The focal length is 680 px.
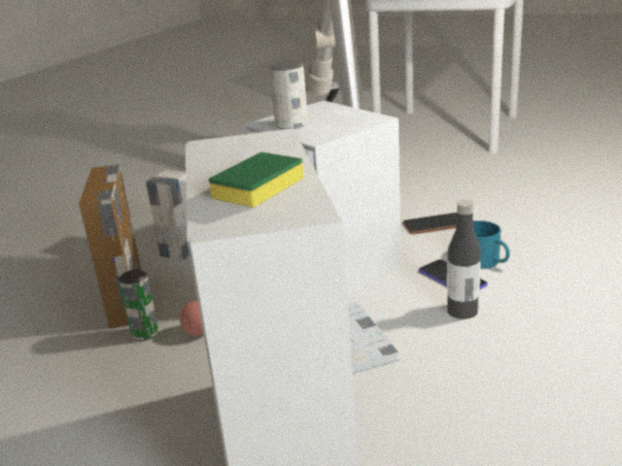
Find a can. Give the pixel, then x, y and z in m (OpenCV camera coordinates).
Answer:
(138, 304), at (-0.325, 0.135, 1.278)

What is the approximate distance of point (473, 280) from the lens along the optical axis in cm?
126.5

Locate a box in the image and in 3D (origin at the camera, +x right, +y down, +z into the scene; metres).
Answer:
(169,213), at (-0.326, -0.046, 1.562)

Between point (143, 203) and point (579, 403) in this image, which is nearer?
point (579, 403)

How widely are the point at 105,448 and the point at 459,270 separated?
68.2cm

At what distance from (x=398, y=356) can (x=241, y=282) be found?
57.6 centimetres

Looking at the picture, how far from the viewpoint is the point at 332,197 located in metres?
1.299

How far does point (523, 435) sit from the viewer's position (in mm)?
1013

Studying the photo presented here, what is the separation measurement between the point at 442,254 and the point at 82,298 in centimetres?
80.7

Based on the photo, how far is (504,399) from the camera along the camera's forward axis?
1087 mm

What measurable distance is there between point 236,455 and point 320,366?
6.06 inches

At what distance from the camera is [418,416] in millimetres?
1068

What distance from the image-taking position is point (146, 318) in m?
1.297

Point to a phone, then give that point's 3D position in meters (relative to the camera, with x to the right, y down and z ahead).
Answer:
(431, 223), at (0.296, -0.023, 1.670)

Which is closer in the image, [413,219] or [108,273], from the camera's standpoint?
[108,273]

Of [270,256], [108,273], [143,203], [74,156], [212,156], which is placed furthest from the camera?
[74,156]

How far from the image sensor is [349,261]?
4.537ft

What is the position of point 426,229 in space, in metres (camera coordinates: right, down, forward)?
(0.279, -0.008, 1.643)

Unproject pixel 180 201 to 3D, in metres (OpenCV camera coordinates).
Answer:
(-0.302, -0.073, 1.569)

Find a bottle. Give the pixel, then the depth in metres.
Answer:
(464, 265), 1.249 metres

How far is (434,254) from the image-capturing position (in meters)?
1.542
